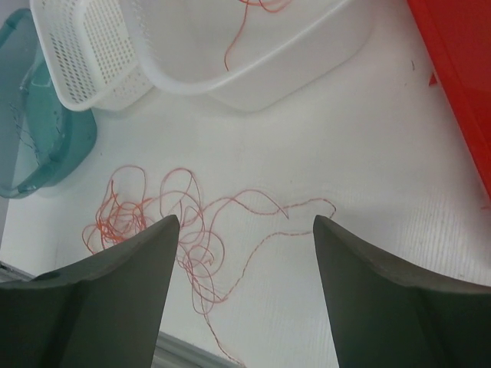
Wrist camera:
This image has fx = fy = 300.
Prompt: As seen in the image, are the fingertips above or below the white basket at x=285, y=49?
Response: Below.

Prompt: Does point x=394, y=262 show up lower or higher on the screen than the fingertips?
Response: Lower.

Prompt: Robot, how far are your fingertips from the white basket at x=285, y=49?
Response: Around 20.3 centimetres.

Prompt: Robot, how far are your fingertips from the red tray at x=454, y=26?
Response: Around 36.2 centimetres.

